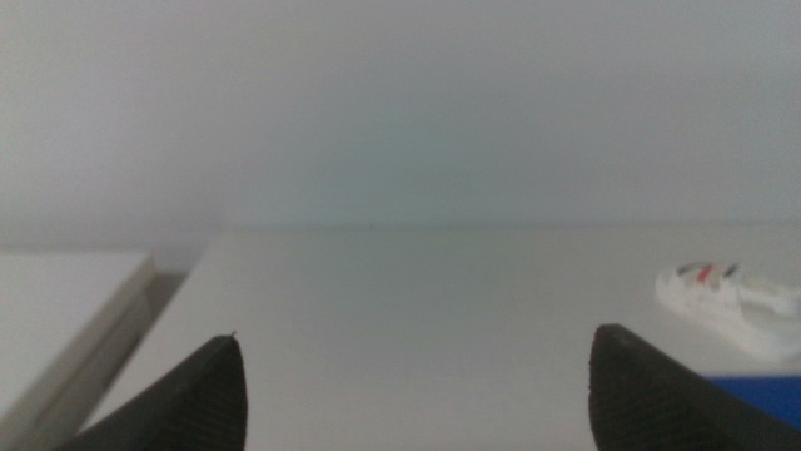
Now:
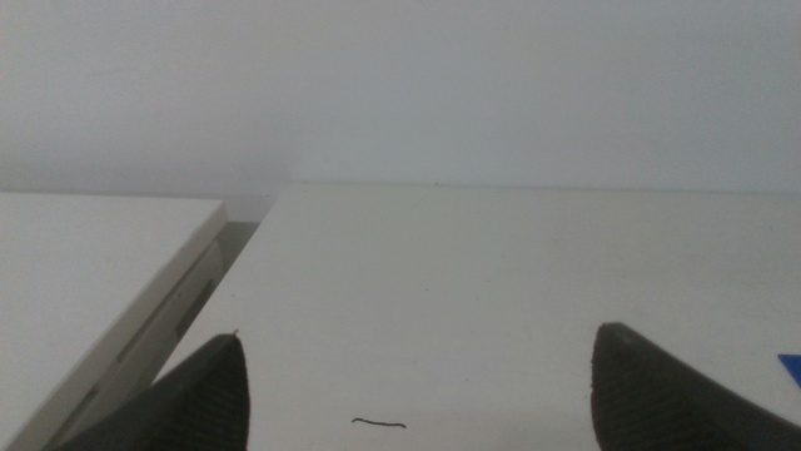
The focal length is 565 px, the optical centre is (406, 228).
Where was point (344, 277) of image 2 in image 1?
[278, 324]
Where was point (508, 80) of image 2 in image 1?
[433, 127]
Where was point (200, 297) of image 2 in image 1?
[127, 353]
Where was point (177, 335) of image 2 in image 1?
[102, 394]
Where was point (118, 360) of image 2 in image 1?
[39, 424]
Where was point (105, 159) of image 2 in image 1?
[24, 212]
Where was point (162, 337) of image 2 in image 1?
[85, 397]
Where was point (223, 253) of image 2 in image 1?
[151, 305]
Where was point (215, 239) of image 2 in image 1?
[143, 291]
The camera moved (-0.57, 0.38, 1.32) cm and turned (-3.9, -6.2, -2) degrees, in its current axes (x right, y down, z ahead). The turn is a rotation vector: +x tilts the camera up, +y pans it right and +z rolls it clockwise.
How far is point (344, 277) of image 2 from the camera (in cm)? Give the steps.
Match in image 1: (278, 324)
Lens distortion: small
Without the rotation = (278, 324) rotated by (3.9, 6.2, 2) degrees = (339, 280)
Disparity in x = 339 − 344 = -5 px, too small to triangulate
Depth ≈ 47.5 cm
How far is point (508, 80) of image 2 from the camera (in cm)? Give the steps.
Match in image 1: (433, 127)
Lens distortion: small
Without the rotation = (433, 127) rotated by (3.9, 6.2, 2) degrees = (500, 87)
Disparity in x = 500 − 508 = -8 px, too small to triangulate
Depth ≈ 56.7 cm
